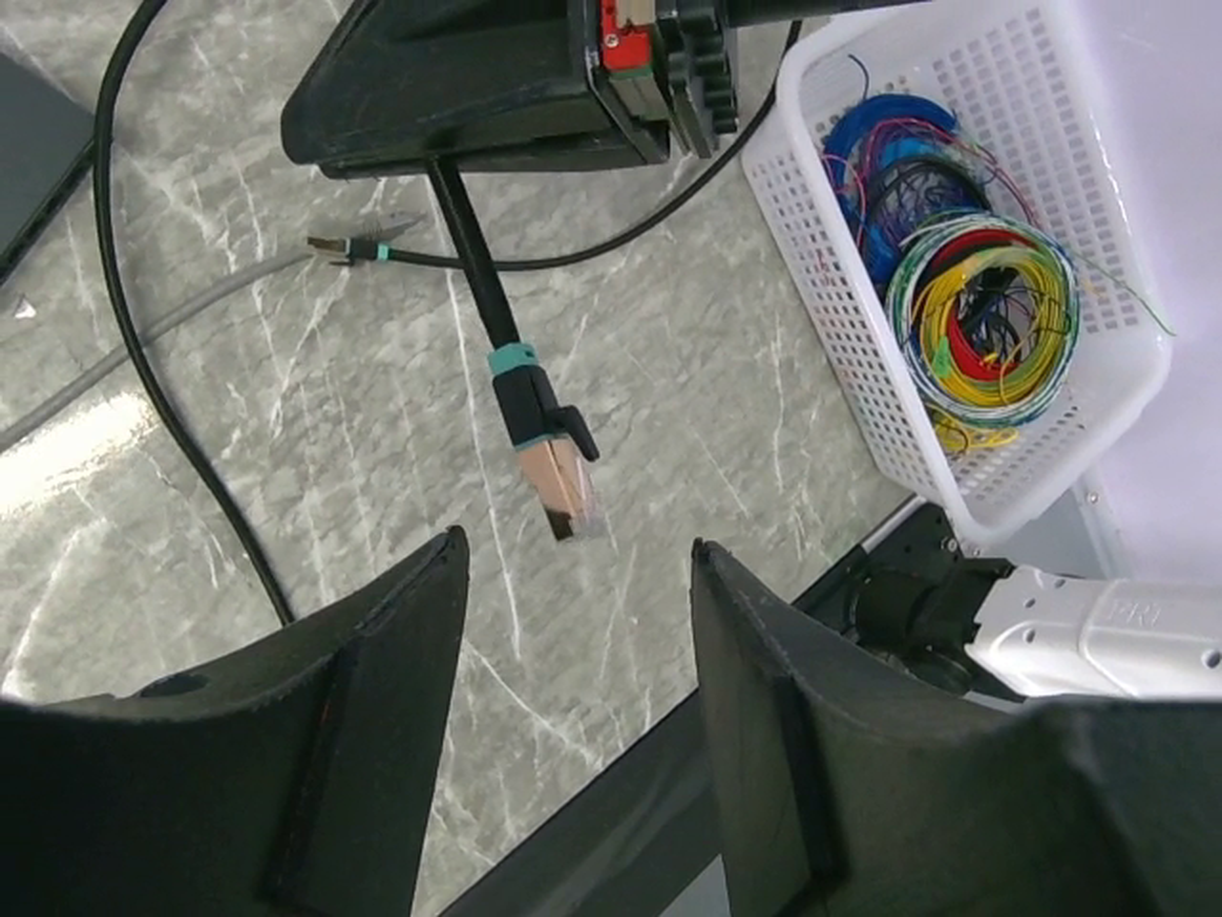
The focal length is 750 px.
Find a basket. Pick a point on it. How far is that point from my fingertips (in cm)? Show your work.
Where the fingertips would meet: at (578, 552), depth ≈ 14.9 cm
Basket: at (1003, 62), depth ≈ 54.0 cm
Forward = object depth − fingertip depth = 54.0 − 14.9 = 39.1 cm
Right of the fingertips ≈ 29.4 cm
Down from the fingertips ≈ -31.1 cm
Total distance = √(forward² + right² + down²) = √(39.1² + 29.4² + (-31.1)²) = 58.0 cm
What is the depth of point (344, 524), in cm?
43.0
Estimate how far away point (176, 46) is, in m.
0.381
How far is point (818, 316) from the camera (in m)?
0.538
